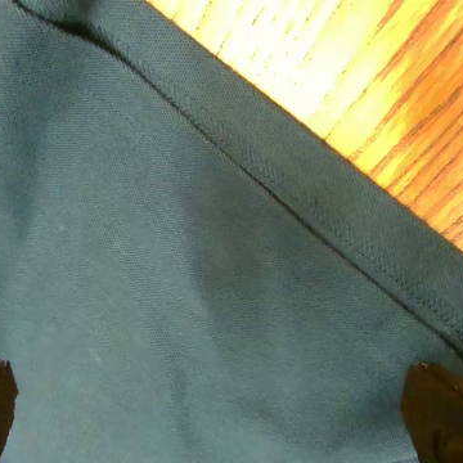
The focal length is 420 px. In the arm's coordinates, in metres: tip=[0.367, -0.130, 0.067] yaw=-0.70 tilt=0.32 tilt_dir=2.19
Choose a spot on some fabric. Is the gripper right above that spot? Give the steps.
Fabric: at (81, 219)
Going straight down, the gripper lands at: (267, 258)
Error right in the picture ≈ -0.084 m
Error up in the picture ≈ 0.005 m
Picture right, in the arm's axes = (cos(yaw), sin(yaw)) = (cos(-0.70), sin(-0.70)) = (0.765, -0.644)
Picture up, in the arm's axes = (-sin(yaw), cos(yaw)) = (0.644, 0.765)
Move = error right × picture right + error up × picture up = -0.084 × (0.765, -0.644) + 0.005 × (0.644, 0.765) = (-0.061, 0.058) m
Goal = tip + move = (0.367, -0.130) + (-0.061, 0.058) = (0.306, -0.072) m
Distance to move = √((-0.061)² + 0.058²) = 0.084 m
Lined up (within 0.02 m)? 0.084 ≥ 0.02, so no
